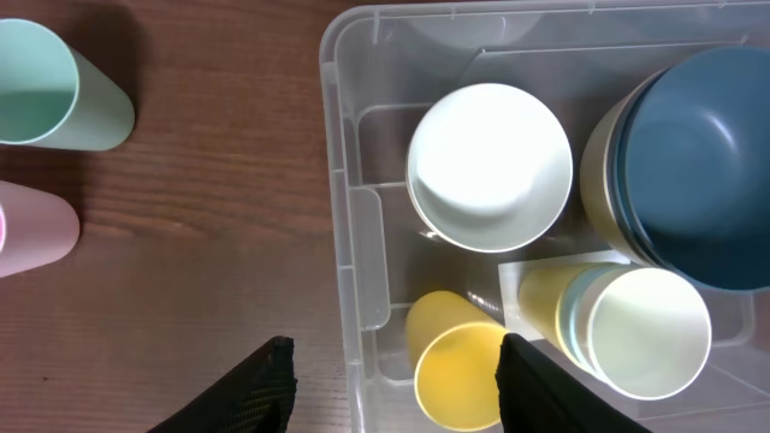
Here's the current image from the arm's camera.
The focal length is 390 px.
<question>Tell me the sideways offset of the container at column 586, row 48 relative to the end effector. Give it in meters.</question>
<answer>Right: 0.136 metres</answer>
<question>Tell me the sideways offset of the white bowl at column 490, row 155 relative to the end effector. Give it in meters.</question>
<answer>Right: 0.085 metres</answer>
<question>Tell me the sideways offset of the yellow cup at column 463, row 403 relative to the end effector. Give it in meters.</question>
<answer>Right: 0.046 metres</answer>
